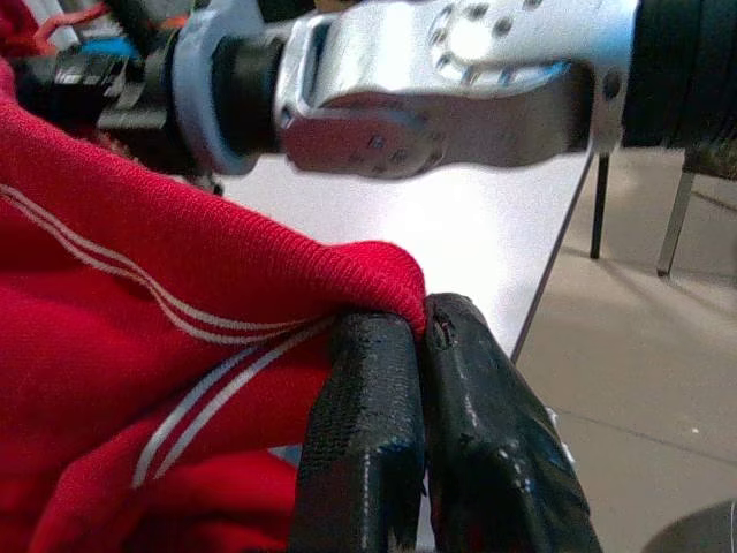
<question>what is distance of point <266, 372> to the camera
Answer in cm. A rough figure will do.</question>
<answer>10 cm</answer>
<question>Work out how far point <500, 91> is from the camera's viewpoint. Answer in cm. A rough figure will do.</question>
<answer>14 cm</answer>
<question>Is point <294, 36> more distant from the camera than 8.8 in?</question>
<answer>no</answer>
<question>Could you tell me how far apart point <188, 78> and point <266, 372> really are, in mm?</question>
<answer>121 mm</answer>
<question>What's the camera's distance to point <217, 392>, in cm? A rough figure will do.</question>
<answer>10 cm</answer>
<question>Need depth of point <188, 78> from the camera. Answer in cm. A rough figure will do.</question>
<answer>16 cm</answer>
